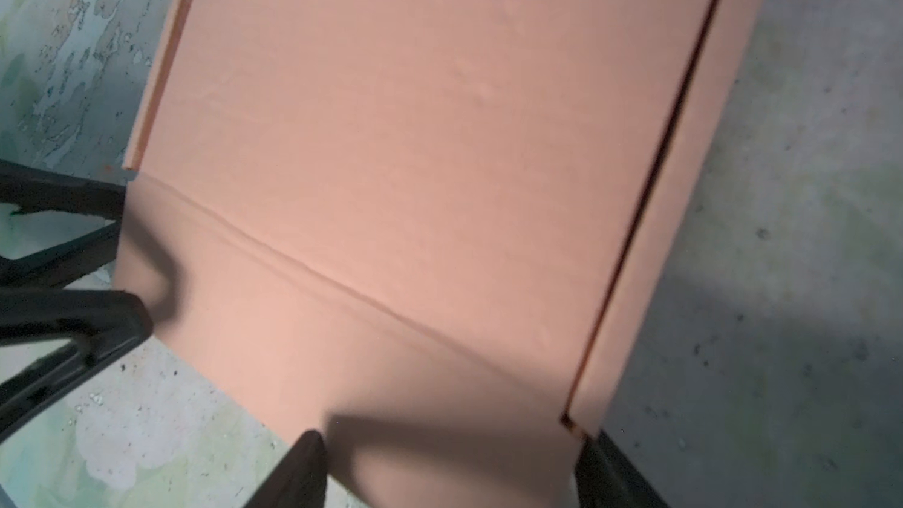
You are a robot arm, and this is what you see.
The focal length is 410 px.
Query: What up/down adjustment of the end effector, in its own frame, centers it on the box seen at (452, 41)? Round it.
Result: 3 inches up
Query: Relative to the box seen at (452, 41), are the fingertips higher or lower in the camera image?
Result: lower
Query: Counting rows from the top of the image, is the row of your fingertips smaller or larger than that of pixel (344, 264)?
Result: larger
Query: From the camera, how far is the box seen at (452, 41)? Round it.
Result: 3 inches
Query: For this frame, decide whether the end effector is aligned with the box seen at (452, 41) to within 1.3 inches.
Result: no
